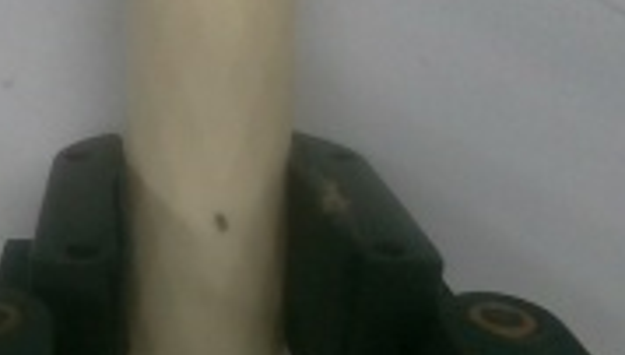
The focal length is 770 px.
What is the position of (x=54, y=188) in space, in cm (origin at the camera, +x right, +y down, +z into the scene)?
(-2.9, 0.1, 8.2)

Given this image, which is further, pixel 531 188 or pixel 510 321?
pixel 531 188

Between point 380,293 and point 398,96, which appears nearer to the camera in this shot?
point 380,293

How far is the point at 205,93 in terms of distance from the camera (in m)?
0.08

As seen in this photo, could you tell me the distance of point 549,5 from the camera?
0.430ft

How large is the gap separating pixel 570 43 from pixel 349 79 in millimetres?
36

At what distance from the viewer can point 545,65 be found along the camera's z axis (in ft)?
0.42

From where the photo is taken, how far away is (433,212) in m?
0.12

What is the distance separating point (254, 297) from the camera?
0.09 metres

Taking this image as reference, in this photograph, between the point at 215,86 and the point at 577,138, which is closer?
the point at 215,86

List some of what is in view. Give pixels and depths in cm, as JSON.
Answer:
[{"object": "brush", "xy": [208, 57], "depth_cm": 8.5}]

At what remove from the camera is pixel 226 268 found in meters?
0.08

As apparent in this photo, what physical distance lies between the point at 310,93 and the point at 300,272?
41mm

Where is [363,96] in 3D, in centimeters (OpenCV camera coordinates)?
(0.7, -1.2, 12.1)

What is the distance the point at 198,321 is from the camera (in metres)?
0.08

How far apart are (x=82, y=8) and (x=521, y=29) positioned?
68 millimetres

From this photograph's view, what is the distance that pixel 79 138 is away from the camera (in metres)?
0.11
